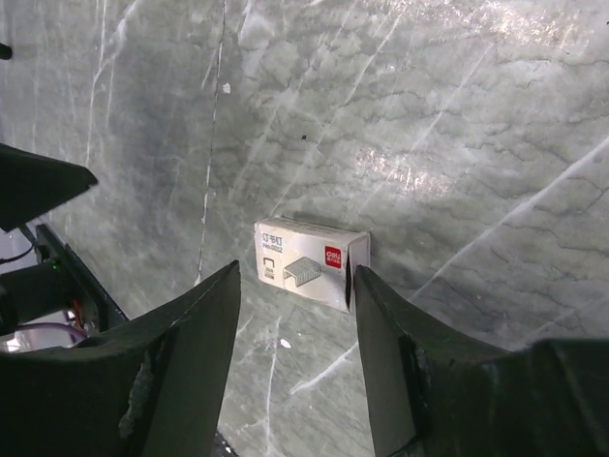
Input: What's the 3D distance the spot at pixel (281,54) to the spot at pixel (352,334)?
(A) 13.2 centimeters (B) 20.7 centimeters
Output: A
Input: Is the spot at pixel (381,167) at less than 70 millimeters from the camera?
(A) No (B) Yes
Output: A
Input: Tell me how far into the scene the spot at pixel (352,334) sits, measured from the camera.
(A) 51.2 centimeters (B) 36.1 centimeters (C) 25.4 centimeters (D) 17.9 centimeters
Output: D
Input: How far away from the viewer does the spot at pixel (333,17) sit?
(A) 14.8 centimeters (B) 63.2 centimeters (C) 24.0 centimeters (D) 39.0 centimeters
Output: A
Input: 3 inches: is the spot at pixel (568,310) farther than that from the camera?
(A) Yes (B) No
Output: A
